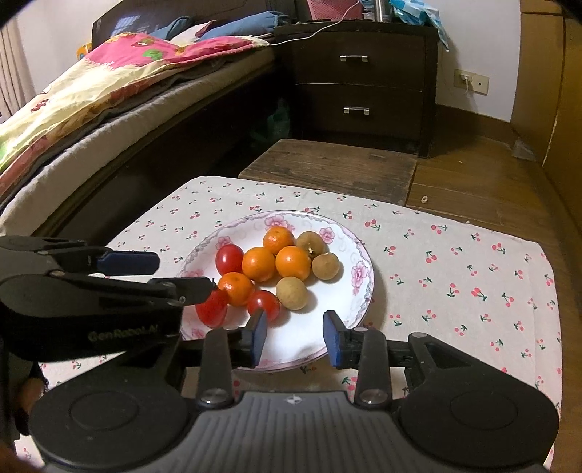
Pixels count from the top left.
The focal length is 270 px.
Query: Guess how far the white flowered plate at <363, 276> is from the lens. (in inches)
Result: 9.1 inches.
Query: What depth would a depth sensor at the camera report for the dark nightstand at <363, 87> in inches?
Result: 30.7 inches.
Query: How much distance separates the camera from the bed at <108, 98> in inches?
Result: 13.8 inches.
Query: Could you check if the spot at <323, 126> is closer to the camera than 90 inches?
Result: Yes.
Query: Is the gap between the camera and the spot at <169, 50> smaller than 17 inches?
Result: No.
Query: ok so the spot at <389, 178> and the spot at <372, 40>, which one is further away from the camera in this shot
Result: The spot at <372, 40>.
Query: The spot at <317, 332> — depth in inches?
Result: 8.7 inches.
